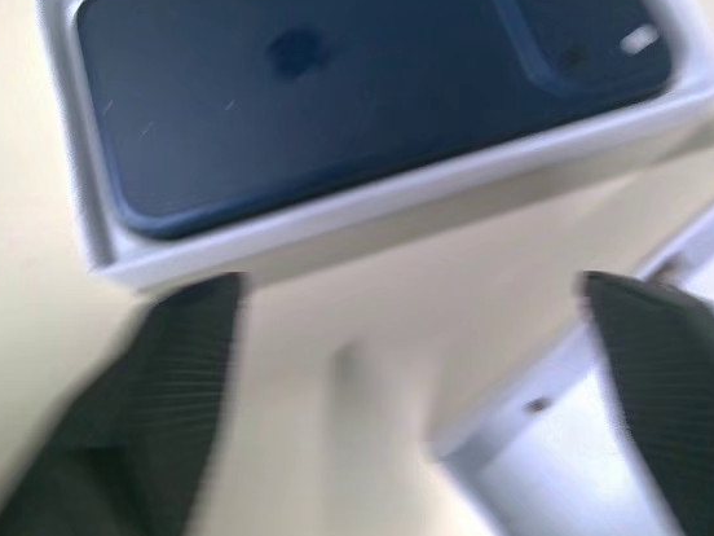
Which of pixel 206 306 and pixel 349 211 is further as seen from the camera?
pixel 349 211

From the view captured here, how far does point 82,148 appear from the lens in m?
0.134

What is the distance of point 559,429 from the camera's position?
0.420 ft

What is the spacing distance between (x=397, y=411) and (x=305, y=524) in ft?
0.110

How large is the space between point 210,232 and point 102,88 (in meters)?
0.049

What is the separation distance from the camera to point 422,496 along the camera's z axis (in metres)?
0.123

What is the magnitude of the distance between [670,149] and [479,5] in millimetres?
70

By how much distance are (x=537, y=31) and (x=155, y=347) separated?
0.423ft

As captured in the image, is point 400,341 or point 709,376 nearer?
point 709,376

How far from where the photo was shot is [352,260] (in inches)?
5.37

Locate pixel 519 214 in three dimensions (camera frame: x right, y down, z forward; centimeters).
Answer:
(4.5, -1.5, 14.1)

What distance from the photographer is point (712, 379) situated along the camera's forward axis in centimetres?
6.5

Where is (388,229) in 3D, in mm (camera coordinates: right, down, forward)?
(9, -10, 139)

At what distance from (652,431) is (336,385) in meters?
0.073

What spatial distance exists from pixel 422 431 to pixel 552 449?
0.033 metres

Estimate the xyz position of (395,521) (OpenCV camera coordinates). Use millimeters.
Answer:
(9, 60, 121)

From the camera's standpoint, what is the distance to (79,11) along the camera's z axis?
139 mm

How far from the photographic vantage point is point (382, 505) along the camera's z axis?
0.122m

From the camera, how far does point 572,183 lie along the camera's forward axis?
14.3 cm

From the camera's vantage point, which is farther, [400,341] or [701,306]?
[400,341]

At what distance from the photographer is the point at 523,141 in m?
0.137
